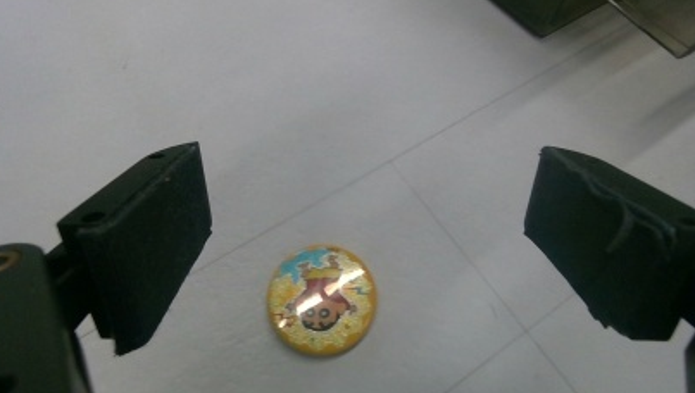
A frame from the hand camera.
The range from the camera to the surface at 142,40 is 22.3 cm.
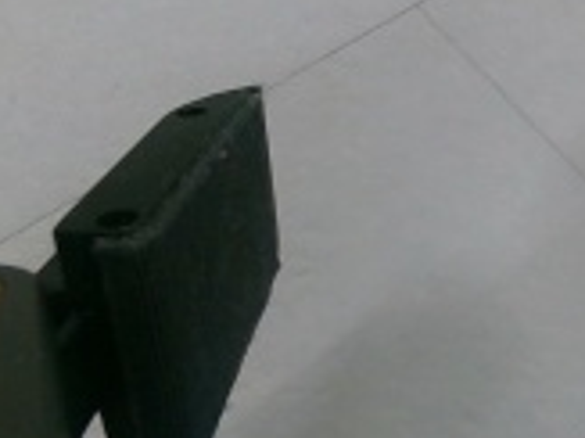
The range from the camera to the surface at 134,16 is 17.8 cm.
